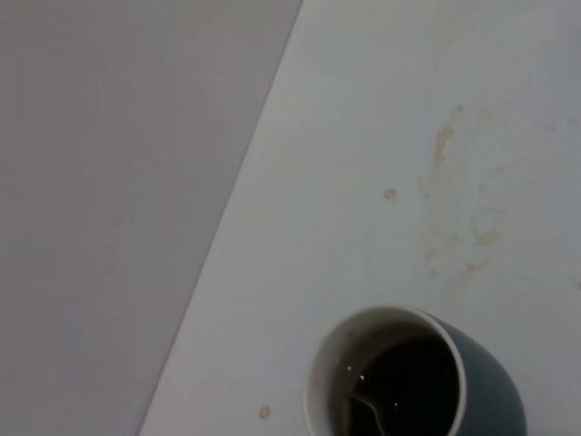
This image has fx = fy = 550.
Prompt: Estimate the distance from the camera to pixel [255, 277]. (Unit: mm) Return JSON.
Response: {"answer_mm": 456}

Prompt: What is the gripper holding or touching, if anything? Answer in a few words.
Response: Nothing; no gripper is clearly visible

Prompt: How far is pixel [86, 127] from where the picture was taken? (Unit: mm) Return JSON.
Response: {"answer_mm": 403}

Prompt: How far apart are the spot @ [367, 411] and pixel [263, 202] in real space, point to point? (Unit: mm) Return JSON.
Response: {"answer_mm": 234}

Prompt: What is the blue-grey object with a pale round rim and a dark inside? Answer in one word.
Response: Cup

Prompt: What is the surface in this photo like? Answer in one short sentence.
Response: It is a plain white surface with brownish stains and spots on it.

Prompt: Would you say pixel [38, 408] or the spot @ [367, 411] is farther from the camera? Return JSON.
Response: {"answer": "pixel [38, 408]"}

